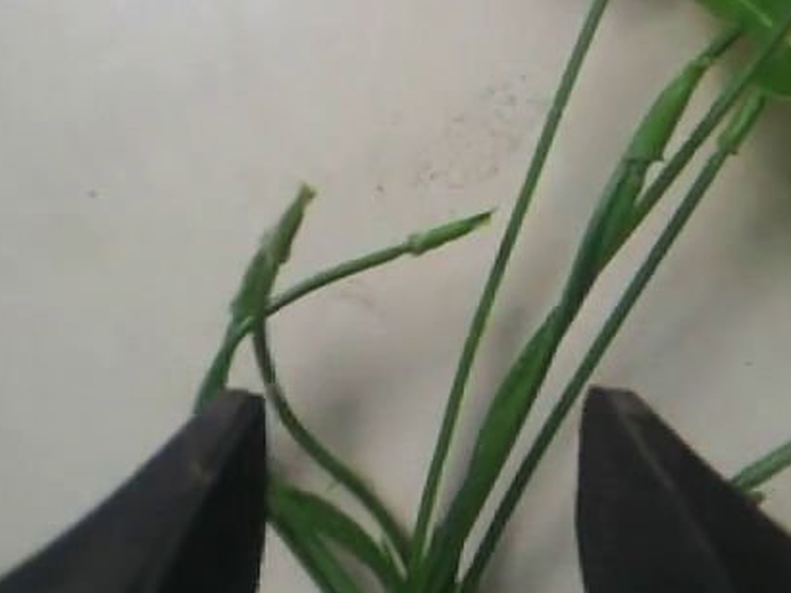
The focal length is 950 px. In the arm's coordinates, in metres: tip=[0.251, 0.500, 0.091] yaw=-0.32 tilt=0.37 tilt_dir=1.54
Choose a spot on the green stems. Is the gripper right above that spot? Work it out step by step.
Green stems: pixel (520, 360)
Where the gripper would land: (467, 341)
Gap right in the picture: about 0.013 m
Gap up in the picture: about -0.004 m
Picture right, in the arm's axes = (cos(yaw), sin(yaw)) = (cos(-0.32), sin(-0.32)) = (0.949, -0.315)
Picture up, in the arm's axes = (-sin(yaw), cos(yaw)) = (0.315, 0.949)
Move = gap right * picture right + gap up * picture up = 0.013 * (0.949, -0.315) + (-0.004) * (0.315, 0.949) = (0.011, -0.008) m
Goal = tip + move = (0.251, 0.500) + (0.011, -0.008) = (0.262, 0.492) m
Distance to move = sqrt(0.011^2 + (-0.008)^2) = 0.014 m
Lined up (within 0.02 m)? 0.014 < 0.02, so yes
